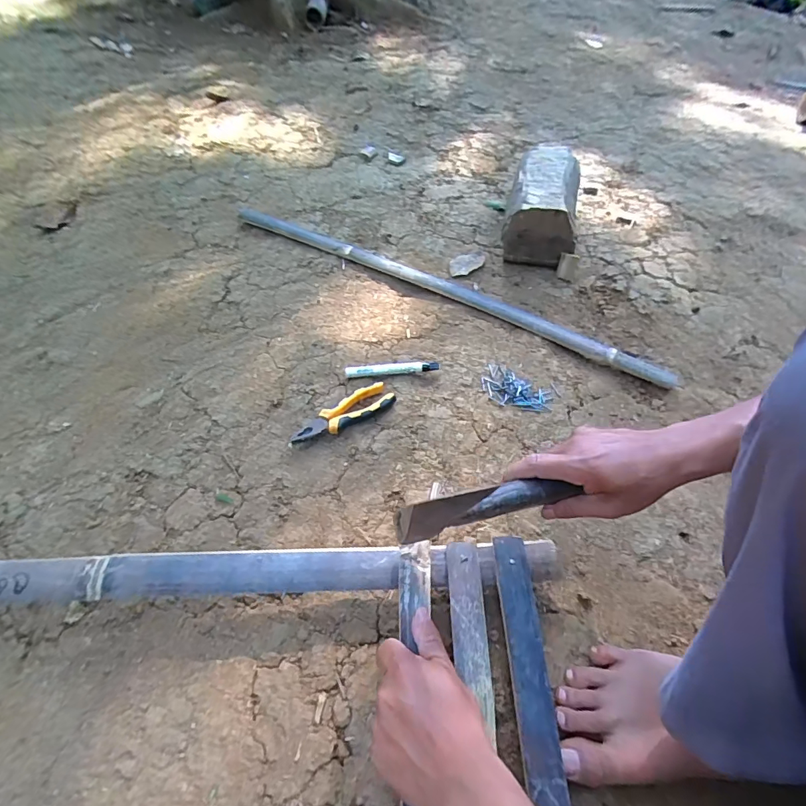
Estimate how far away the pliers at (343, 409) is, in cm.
63.8
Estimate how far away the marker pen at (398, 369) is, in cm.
69.5
